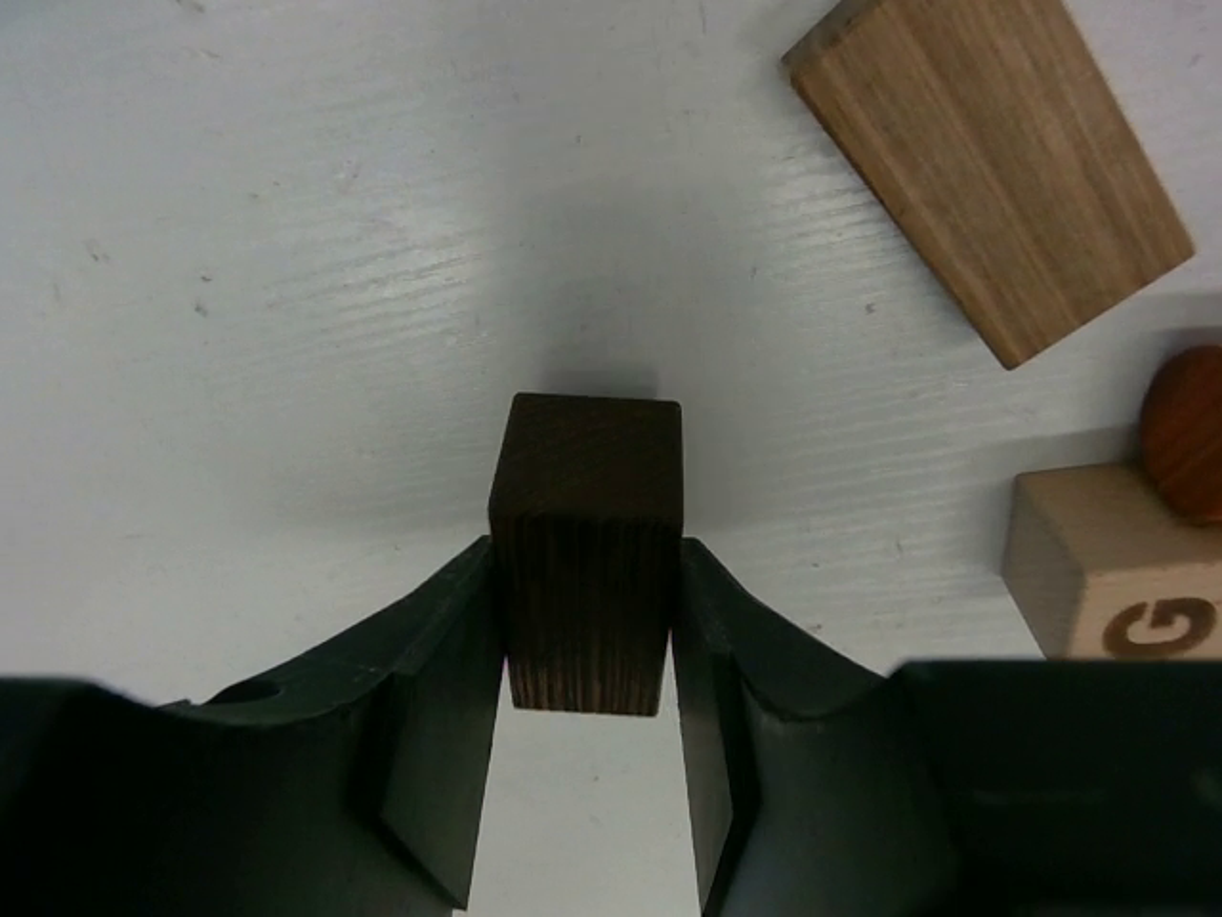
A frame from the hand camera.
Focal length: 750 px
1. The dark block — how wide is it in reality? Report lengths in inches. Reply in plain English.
Just about 1.2 inches.
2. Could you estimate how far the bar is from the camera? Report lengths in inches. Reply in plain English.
Somewhere near 4.0 inches.
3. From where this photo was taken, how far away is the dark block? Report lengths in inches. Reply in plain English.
4.7 inches, roughly.
